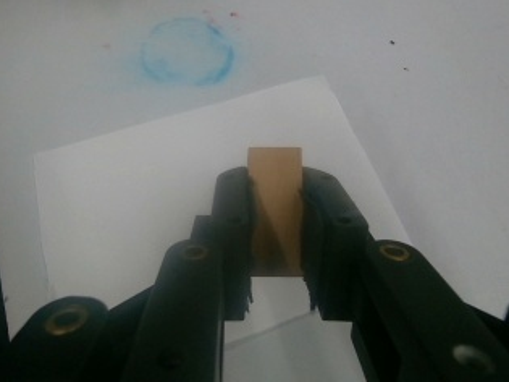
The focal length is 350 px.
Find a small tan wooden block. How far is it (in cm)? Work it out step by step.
Pixel: (275, 162)
Opposite edges: (274, 147), (278, 275)
Size in pixels = √((278 − 274)² + (275 − 147)²) = 128 px
True size ≈ 3.7 cm
Distance from the camera = focal length × true size ÷ size in pixels = 350 × 3.7 ÷ 128 = 10.1 cm
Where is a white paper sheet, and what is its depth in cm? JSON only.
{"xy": [125, 183], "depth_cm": 15.6}
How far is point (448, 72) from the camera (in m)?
0.188
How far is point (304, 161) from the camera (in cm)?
16.5
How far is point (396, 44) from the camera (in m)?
0.192
